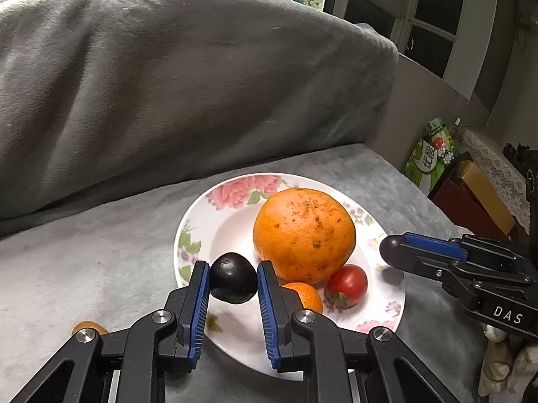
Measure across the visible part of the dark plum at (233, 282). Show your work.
Real size: about 2.6 cm
Edge pixels: (233, 252), (233, 304)
Size in the image = 304 - 252 = 52 px
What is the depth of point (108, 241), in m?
0.19
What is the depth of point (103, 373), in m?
0.06
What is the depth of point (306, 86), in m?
0.26
